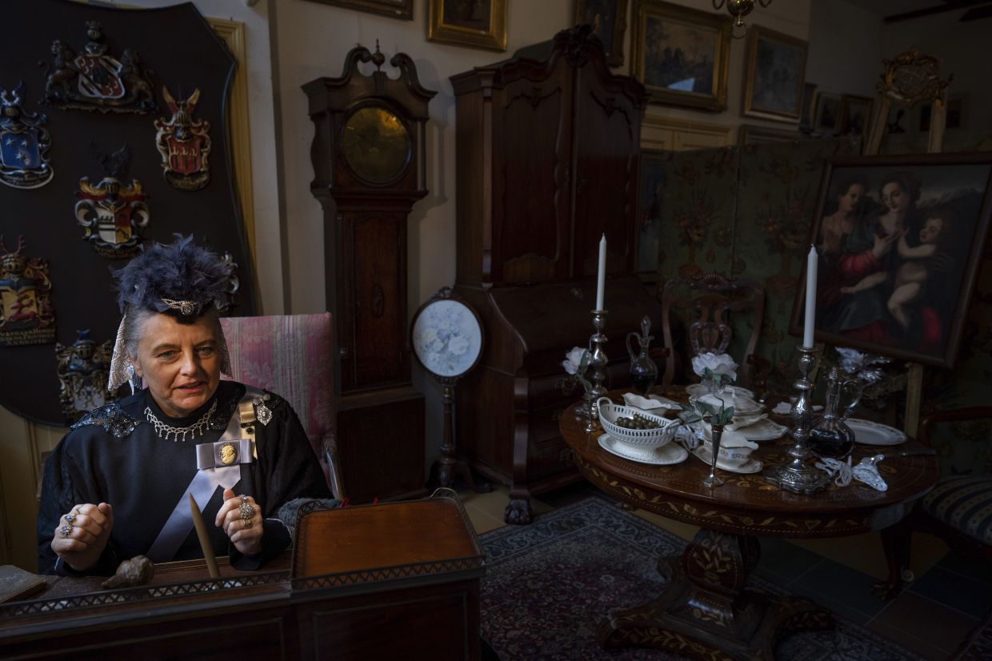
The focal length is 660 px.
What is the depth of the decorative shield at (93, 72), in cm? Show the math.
Opposite edges: (43, 100), (154, 100)
Actual span: about 44.0 cm
Apparent span = 154 - 43 = 111 px
Distance from the camera = focal length * actual span / apparent span = 660 * 44.0 / 111 = 261.6 cm
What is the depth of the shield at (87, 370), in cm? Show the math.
Opposite edges: (81, 330), (87, 412)
Actual span: about 34.5 cm
Apparent span = sqrt((87 - 81)^2 + (412 - 330)^2) = 82 px
Distance from the camera = focal length * actual span / apparent span = 660 * 34.5 / 82 = 277.7 cm
